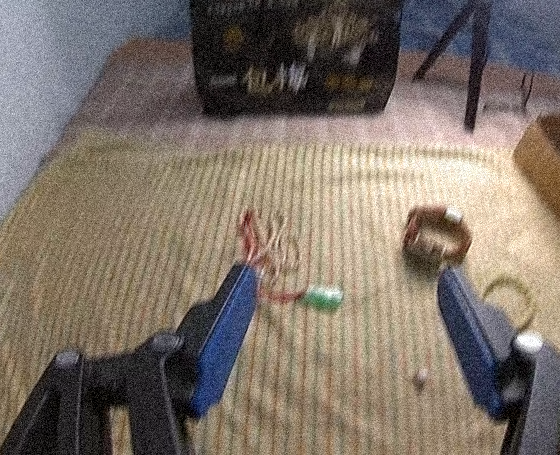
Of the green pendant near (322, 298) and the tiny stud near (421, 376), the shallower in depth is the tiny stud.
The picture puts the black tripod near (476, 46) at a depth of 35.8 cm.
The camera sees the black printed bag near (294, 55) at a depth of 36.3 cm.
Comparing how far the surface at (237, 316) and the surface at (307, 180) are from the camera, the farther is the surface at (307, 180).
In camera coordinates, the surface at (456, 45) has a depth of 60.2 cm.
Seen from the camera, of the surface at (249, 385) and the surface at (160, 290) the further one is the surface at (160, 290).
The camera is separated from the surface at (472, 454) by 19.4 cm.
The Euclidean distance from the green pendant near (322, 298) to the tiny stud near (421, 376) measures 9.8 cm.
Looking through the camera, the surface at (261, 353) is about 25.2 cm away.
